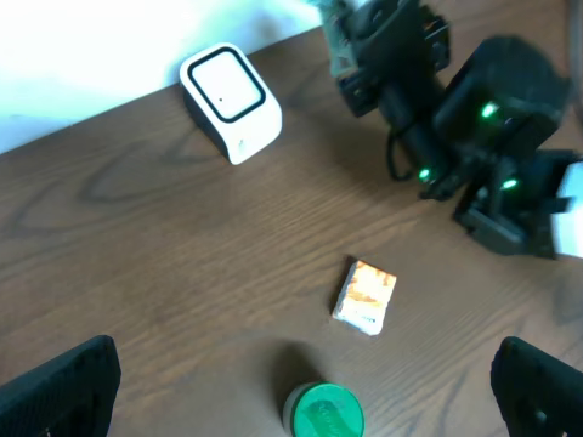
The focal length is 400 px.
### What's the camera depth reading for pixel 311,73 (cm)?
60.7

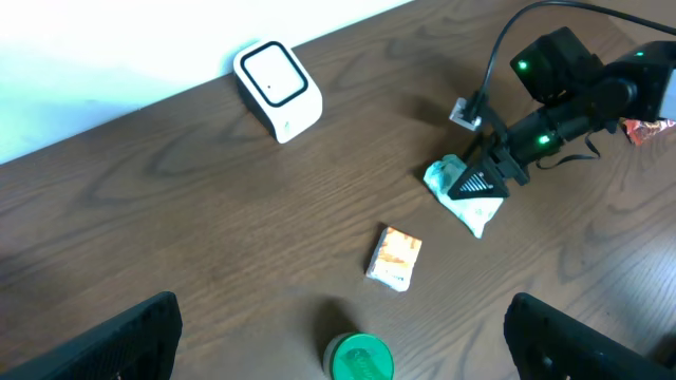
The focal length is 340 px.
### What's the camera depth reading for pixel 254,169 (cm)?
50.5

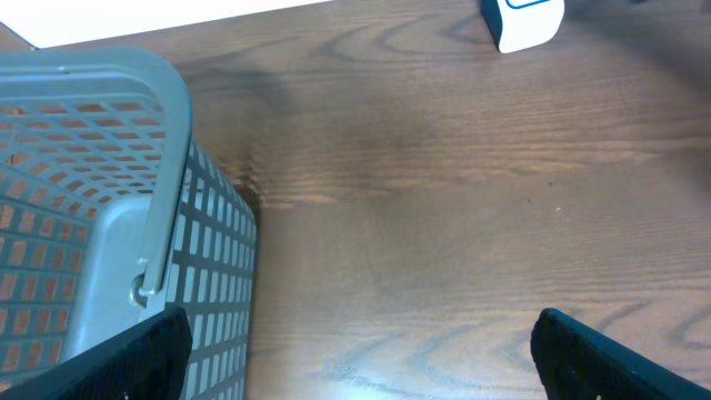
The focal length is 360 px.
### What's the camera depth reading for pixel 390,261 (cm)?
47.6

